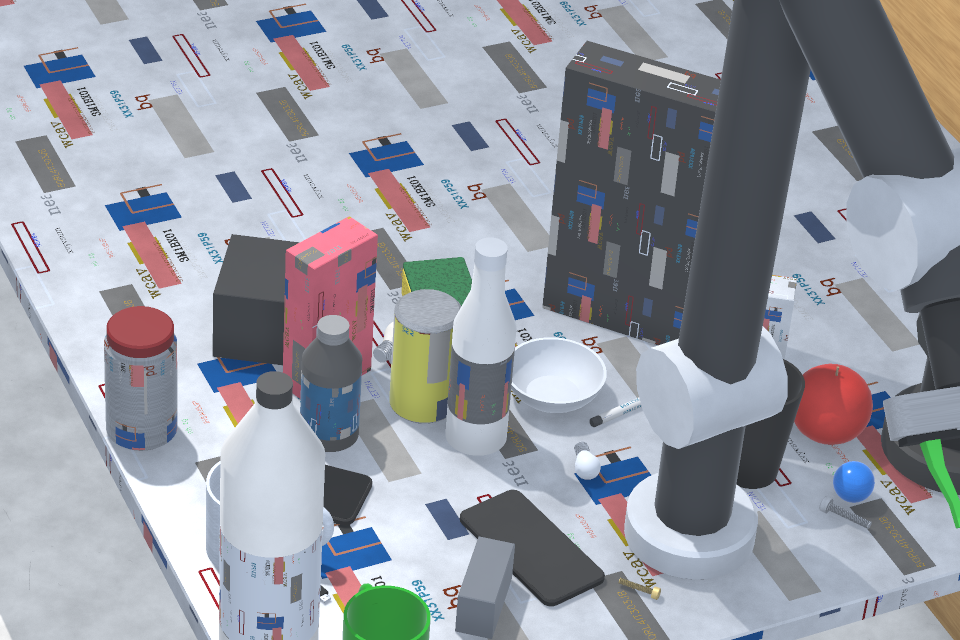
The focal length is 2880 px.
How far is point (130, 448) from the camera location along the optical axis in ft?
9.024

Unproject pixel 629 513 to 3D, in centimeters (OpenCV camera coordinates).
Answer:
(14.0, 18.1, 268.5)

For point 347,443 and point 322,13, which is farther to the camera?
point 322,13

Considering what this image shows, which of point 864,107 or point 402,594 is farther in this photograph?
point 402,594

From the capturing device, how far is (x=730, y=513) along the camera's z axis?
2.679 meters

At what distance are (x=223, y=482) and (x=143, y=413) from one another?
32.9 cm

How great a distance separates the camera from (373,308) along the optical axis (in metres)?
2.823

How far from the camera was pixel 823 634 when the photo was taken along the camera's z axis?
3507 mm

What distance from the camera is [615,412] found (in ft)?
9.297

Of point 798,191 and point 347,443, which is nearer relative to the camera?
point 347,443

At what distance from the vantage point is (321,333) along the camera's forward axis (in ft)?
8.878

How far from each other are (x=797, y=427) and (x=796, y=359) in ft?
0.423

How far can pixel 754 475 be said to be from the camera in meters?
2.757

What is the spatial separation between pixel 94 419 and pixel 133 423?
76 millimetres

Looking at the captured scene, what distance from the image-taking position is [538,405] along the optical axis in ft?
9.216

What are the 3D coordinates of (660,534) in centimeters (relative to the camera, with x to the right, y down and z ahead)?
(16.7, 19.8, 266.1)

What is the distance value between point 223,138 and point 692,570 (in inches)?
32.44
